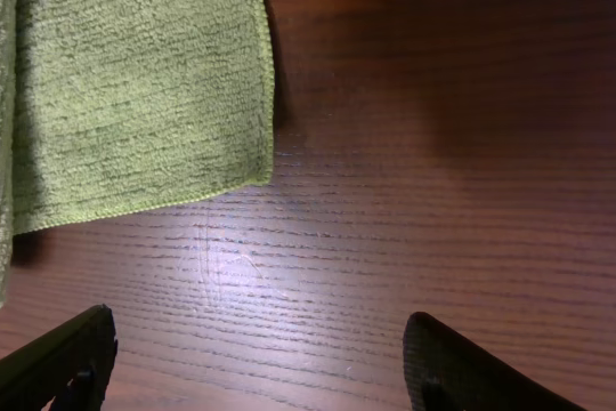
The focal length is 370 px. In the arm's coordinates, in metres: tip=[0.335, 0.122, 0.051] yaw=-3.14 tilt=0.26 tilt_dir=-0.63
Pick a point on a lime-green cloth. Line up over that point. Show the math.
Lime-green cloth: at (84, 104)
Where the gripper would land: (289, 248)
Error right in the picture ≈ -0.088 m
Error up in the picture ≈ 0.057 m
Picture right, in the arm's axes = (cos(yaw), sin(yaw)) = (cos(-3.14), sin(-3.14)) = (-1.000, -0.002)
Picture up, in the arm's axes = (-sin(yaw), cos(yaw)) = (0.002, -1.000)
Move = error right · picture right + error up · picture up = -0.088 · (-1.000, -0.002) + 0.057 · (0.002, -1.000) = (0.088, -0.057) m
Target = tip + move = (0.335, 0.122) + (0.088, -0.057) = (0.423, 0.065) m
Length of the move = √(0.088² + (-0.057)²) = 0.105 m
Lined up already (within 0.02 m)? 0.105 ≥ 0.02, so no
